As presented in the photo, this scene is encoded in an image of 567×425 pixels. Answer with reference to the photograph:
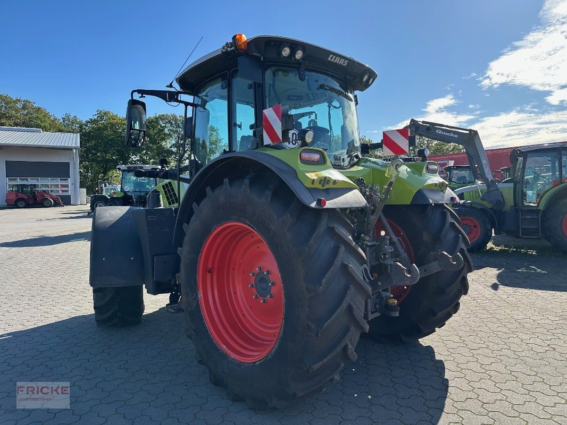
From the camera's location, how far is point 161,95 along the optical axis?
3.71 meters

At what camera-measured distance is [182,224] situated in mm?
3270

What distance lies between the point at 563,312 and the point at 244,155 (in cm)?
438

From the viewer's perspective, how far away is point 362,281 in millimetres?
2188

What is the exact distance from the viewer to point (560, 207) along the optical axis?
7.89m

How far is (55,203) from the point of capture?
108 ft

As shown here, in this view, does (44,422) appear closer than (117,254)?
Yes

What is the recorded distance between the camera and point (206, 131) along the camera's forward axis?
12.2 feet

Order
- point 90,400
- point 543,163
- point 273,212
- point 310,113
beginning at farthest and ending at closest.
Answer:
1. point 543,163
2. point 310,113
3. point 90,400
4. point 273,212

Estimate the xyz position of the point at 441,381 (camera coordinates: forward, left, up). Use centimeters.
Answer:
(290, -122, -130)

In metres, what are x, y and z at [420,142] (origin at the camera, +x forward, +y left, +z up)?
(28.50, -10.39, 5.32)

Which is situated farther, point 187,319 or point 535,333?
point 535,333

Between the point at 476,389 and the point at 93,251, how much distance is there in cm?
352

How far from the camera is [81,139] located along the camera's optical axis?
41906 mm

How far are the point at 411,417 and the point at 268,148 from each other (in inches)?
81.9

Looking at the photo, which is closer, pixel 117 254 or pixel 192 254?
pixel 192 254

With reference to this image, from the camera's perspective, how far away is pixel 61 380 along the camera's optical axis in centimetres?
307

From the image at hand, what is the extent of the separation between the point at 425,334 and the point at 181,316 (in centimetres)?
284

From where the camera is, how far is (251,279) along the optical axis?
299 cm

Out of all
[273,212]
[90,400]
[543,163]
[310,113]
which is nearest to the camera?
[273,212]

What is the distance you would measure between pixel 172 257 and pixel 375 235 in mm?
1926

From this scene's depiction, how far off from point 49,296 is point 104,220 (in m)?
2.50

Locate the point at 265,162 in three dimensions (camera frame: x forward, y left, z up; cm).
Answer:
(238, 12, 32)
